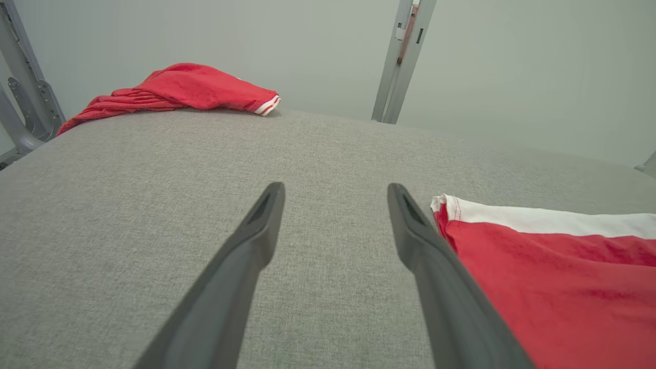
the surface at 310,86 behind the surface at 403,129 (depth): 27.1 centimeters
the surface at 310,86 / the surface at 536,212 distance: 60.8 centimeters
measured depth of the surface at 474,61: 65.9 centimeters
the surface at 176,85 distance to camera: 37.7 centimeters
distance to the surface at 45,33 minus distance to the surface at 553,178: 25.3 centimeters
